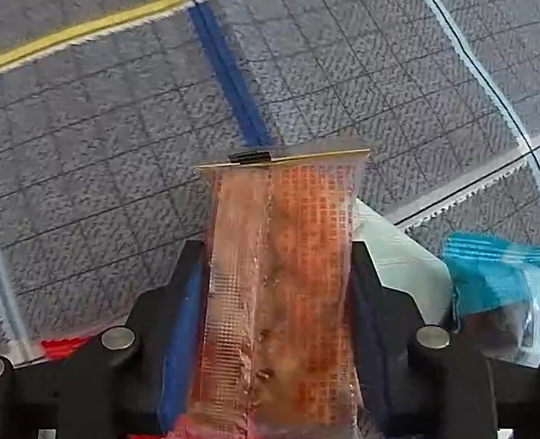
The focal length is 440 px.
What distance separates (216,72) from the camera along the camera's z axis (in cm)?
15.4

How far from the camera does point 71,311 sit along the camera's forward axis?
13.5 centimetres

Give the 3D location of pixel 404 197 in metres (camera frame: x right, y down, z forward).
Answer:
(0.049, -0.007, 0.156)

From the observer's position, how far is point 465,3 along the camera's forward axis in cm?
17.7

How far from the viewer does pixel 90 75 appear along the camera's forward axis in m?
0.148

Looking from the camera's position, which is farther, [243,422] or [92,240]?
[92,240]

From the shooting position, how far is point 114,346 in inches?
3.08

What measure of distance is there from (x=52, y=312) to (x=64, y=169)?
0.049m

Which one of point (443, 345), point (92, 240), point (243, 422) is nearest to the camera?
point (443, 345)

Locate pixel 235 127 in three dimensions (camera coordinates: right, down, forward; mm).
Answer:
(-12, -32, 152)

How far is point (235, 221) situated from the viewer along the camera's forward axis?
117mm

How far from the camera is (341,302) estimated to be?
0.107m

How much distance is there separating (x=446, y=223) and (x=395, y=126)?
42 millimetres

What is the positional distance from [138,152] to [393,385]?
0.112 meters

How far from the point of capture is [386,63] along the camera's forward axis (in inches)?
6.48

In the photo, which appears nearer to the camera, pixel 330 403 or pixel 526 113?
pixel 330 403

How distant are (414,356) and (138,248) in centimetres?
9.6
